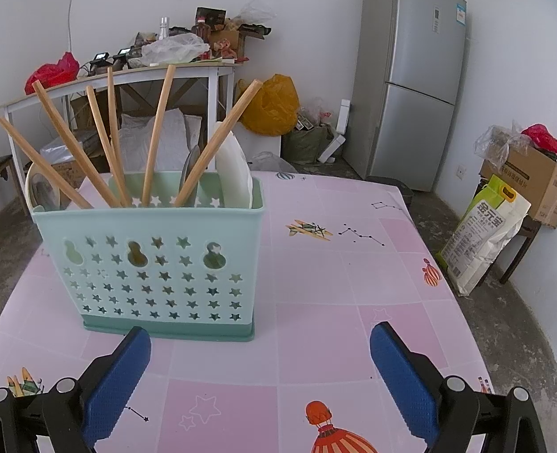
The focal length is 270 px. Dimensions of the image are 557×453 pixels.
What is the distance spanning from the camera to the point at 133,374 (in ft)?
0.25

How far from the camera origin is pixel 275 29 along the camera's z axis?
1710 mm

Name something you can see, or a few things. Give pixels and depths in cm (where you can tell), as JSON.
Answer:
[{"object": "grey fridge", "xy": [412, 75], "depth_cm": 142.7}, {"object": "cardboard box", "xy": [536, 180]}, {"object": "metal spoon", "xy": [188, 166]}, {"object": "yellow bag", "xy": [274, 106], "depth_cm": 164.6}, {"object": "mint-green perforated utensil holder", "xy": [155, 265], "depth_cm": 18.9}, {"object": "rice sack", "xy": [483, 230], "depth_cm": 94.9}]

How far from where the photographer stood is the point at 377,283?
340mm

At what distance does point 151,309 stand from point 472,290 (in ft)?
4.59

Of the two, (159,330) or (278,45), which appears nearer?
(159,330)

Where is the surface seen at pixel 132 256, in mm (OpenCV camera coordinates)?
(-109, 21, 182)

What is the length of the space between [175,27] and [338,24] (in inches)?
49.02

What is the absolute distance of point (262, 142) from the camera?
1.76 meters

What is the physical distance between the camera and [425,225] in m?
1.52

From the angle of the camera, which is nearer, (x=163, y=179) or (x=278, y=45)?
(x=163, y=179)

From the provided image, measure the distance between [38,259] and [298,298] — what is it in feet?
1.27

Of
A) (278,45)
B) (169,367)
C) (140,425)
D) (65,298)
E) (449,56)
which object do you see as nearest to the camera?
(140,425)

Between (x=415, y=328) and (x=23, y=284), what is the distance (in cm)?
52.0

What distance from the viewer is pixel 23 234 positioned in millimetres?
1009

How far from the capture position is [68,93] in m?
0.79

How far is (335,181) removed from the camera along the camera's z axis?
600mm

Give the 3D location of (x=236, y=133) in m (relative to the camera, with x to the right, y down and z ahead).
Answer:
(-0.267, -0.623, 1.726)
